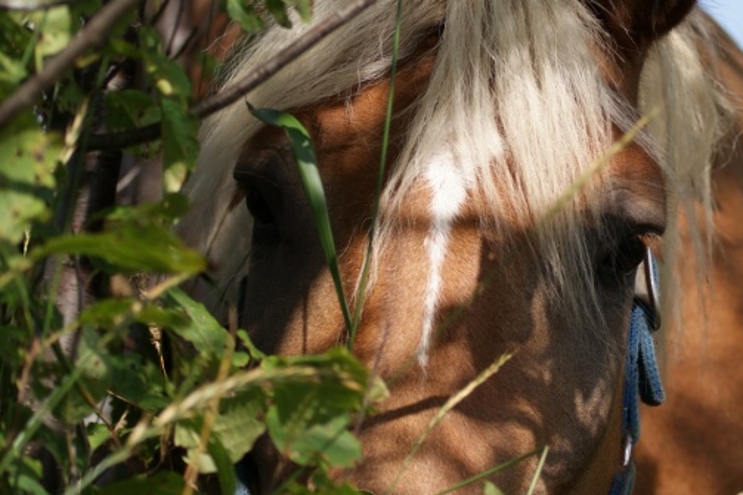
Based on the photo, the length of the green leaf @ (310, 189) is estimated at 11.9 centimeters.
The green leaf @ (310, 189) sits 87.1 centimeters from the camera.
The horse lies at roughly 92.9 centimeters from the camera.
